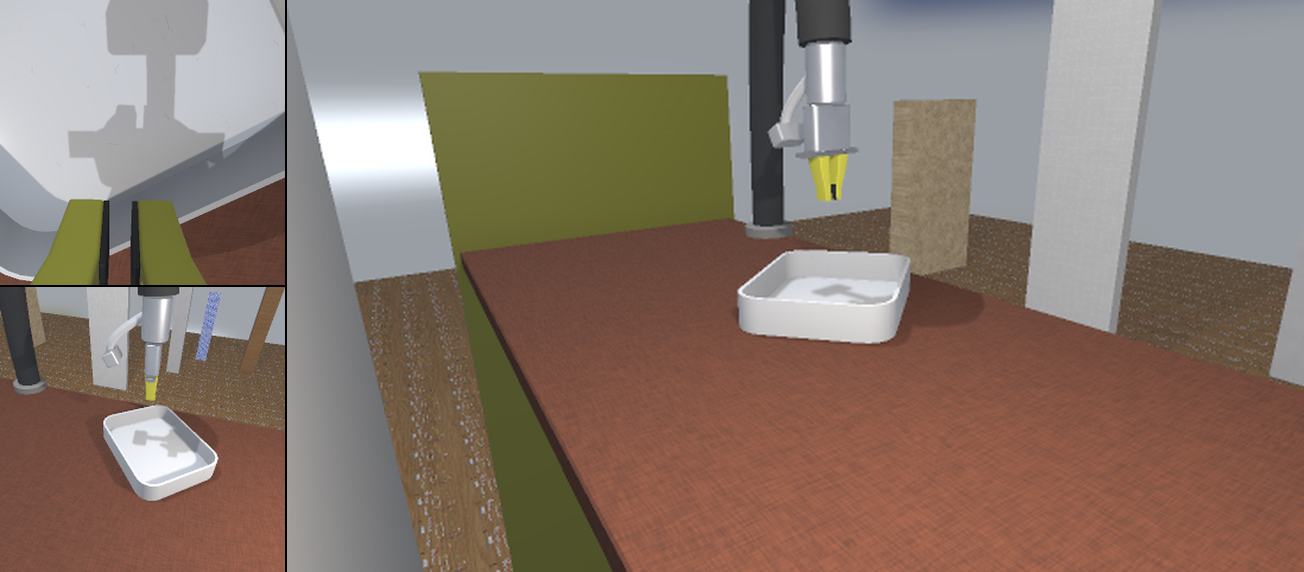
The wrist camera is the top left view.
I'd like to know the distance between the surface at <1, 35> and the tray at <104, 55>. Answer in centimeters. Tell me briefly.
Roughly 5.6 cm in a straight line.
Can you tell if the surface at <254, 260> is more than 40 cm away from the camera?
nope
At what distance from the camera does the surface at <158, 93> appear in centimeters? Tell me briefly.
I'd say 20.4 cm.
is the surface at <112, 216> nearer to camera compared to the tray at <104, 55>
nope
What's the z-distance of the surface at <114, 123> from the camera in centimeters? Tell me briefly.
The camera is 21.4 cm from the surface at <114, 123>.
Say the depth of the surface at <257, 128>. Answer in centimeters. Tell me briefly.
22.1 cm.
